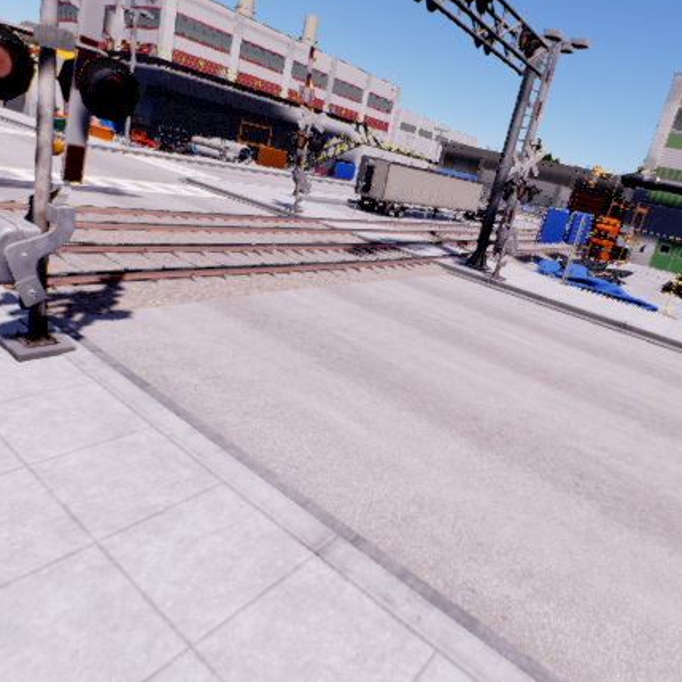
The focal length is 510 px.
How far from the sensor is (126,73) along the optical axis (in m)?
6.15

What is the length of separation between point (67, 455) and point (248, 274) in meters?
8.43

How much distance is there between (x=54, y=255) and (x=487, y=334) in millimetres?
10347

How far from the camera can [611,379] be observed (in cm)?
1160

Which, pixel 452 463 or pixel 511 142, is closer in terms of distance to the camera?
pixel 452 463

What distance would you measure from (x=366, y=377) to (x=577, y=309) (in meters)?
11.7

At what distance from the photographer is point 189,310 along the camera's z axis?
10389mm

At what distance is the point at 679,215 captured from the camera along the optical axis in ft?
127

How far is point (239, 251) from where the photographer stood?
15552 mm

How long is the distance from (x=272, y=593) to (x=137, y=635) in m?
0.97

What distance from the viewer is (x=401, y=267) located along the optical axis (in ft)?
60.4

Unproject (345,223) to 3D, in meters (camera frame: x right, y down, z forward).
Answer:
(0.30, -6.07, 25.68)

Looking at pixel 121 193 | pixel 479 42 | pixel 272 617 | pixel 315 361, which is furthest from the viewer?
pixel 121 193

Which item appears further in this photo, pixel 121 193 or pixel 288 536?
pixel 121 193

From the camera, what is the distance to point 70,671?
11.2ft

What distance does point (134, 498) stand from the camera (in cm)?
488

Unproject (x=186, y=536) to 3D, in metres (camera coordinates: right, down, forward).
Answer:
(-1.30, 1.65, 4.57)

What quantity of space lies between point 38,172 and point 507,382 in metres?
8.49

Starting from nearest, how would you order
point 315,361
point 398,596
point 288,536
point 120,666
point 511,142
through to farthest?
1. point 120,666
2. point 398,596
3. point 288,536
4. point 315,361
5. point 511,142

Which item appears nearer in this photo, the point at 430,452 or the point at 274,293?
the point at 430,452

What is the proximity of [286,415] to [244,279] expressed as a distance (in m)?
6.39

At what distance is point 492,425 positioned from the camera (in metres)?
8.21

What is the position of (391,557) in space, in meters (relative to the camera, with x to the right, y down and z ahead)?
(0.52, 2.11, 5.13)
